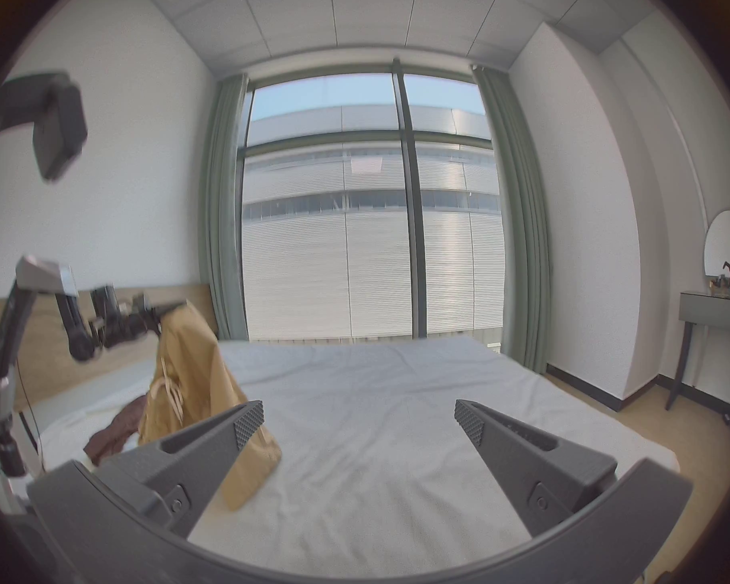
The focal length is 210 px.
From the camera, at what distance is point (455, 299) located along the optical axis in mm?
1511

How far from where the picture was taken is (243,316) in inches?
57.55

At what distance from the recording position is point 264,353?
4.030ft

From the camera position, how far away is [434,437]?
48.2cm

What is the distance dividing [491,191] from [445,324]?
116.4 centimetres

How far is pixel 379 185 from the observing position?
1.570m

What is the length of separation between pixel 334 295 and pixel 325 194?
2.659 ft

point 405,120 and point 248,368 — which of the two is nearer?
point 248,368

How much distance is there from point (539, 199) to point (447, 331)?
1.318m

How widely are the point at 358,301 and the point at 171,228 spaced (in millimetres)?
1501

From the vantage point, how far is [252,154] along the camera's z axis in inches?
59.40

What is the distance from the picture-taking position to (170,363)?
1.000ft

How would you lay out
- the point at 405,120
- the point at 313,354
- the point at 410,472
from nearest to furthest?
1. the point at 410,472
2. the point at 313,354
3. the point at 405,120

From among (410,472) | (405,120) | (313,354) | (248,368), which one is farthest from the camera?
(405,120)

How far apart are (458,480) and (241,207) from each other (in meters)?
2.106

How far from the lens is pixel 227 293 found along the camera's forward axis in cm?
140.3

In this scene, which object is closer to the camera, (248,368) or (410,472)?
(410,472)

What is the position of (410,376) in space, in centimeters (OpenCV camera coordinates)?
(20.8, 37.6, 88.4)

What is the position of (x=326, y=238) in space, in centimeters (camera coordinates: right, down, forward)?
(-30.0, -41.7, 157.6)

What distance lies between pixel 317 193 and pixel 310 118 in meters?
0.800

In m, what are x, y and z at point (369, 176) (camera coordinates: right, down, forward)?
(0.042, -0.939, 1.566)

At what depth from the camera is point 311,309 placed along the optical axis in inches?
62.38

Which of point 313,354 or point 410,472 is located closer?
point 410,472
